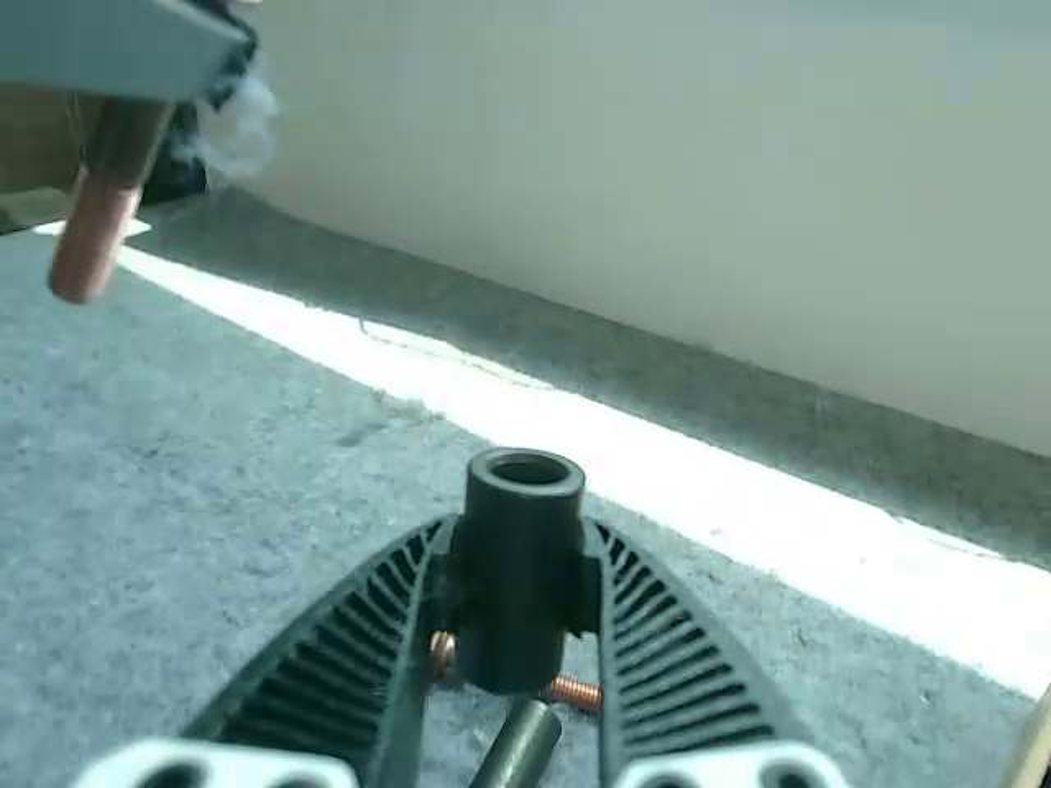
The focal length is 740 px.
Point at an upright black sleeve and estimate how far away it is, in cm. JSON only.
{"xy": [521, 549], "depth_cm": 10.8}
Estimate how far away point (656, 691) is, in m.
0.084
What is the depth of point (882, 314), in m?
0.441
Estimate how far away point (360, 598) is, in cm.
9.8
